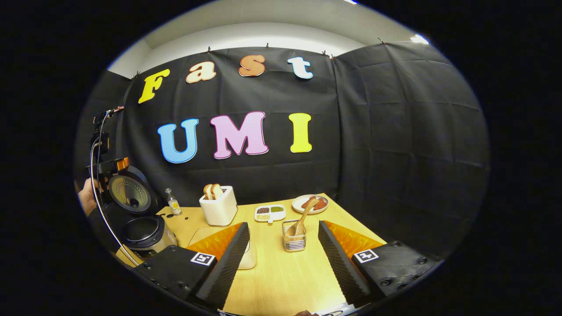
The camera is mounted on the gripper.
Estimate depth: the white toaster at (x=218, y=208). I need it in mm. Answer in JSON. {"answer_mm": 562}
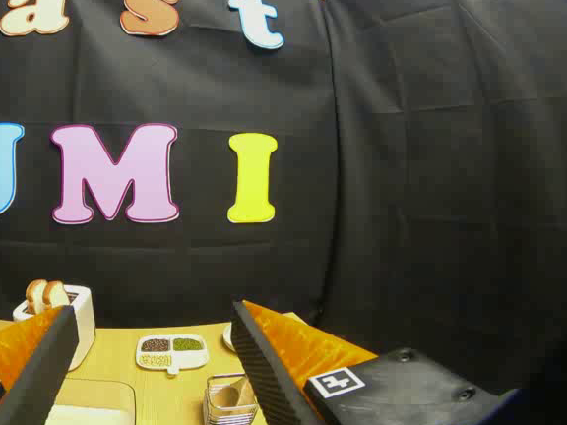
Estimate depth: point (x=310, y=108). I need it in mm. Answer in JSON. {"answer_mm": 1197}
